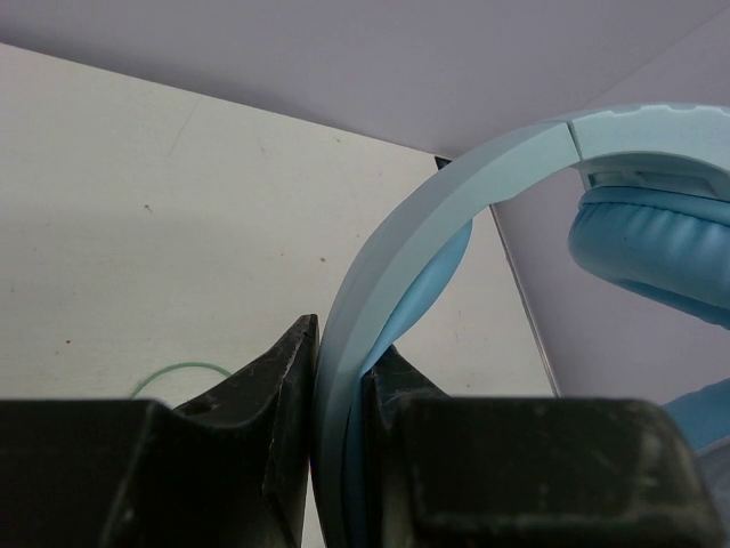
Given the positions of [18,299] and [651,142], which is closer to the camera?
[651,142]

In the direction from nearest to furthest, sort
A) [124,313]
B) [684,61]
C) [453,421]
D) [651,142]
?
[453,421] < [651,142] < [124,313] < [684,61]

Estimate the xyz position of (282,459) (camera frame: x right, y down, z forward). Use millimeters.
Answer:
(-12, 30, 74)

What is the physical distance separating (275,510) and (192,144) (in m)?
0.514

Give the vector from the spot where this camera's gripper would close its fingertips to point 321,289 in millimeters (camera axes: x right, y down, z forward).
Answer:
(-37, -3, 389)

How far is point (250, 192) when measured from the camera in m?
0.535

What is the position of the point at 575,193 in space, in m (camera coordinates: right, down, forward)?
(0.377, -0.146, 0.767)

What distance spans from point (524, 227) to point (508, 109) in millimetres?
226

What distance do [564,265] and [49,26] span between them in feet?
2.566

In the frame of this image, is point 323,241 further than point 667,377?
No

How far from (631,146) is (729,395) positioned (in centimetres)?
12.3

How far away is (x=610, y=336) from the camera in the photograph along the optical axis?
2.341ft

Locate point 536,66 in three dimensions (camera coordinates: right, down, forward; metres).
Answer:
(0.260, -0.304, 0.639)

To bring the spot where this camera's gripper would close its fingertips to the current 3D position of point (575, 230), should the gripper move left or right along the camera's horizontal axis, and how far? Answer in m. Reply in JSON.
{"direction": "right", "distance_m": 0.071}

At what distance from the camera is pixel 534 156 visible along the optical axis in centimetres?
9.6

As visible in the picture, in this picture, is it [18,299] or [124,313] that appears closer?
[18,299]

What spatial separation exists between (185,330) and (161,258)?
0.077 m

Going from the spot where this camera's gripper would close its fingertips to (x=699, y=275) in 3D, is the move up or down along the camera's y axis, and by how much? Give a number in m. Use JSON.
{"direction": "up", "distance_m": 0.017}

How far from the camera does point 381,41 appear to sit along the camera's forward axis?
54.4cm

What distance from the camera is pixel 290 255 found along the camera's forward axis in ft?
1.752

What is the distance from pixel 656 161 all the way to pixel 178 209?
453 mm

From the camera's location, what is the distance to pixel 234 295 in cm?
47.4

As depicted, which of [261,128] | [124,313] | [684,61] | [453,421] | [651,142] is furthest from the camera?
[684,61]

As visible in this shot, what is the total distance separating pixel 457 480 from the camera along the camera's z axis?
0.030 meters

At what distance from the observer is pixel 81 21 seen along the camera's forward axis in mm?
446

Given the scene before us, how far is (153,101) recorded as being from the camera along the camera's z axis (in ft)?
1.662

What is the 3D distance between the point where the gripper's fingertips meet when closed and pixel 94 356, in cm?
32.2
